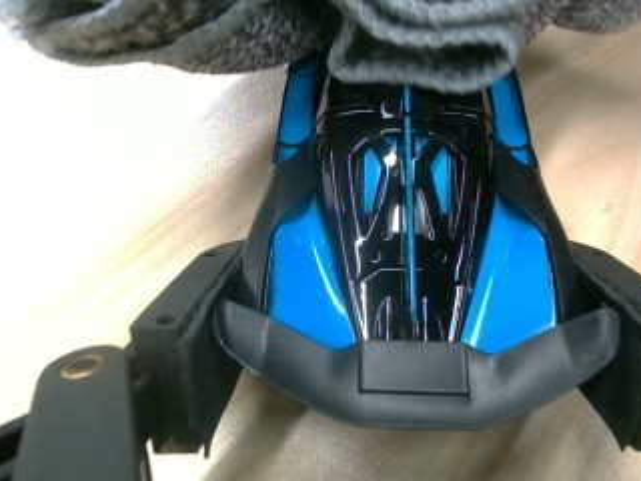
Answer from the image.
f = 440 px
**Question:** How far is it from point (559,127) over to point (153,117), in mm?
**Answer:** 133 mm

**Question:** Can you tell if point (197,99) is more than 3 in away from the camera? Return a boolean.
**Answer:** true

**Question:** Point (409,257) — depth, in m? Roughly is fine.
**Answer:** 0.07 m

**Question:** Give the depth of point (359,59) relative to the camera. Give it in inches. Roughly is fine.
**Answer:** 3 in

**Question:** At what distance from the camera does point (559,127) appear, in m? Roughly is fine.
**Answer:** 0.13 m

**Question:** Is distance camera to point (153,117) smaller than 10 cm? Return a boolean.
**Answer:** false

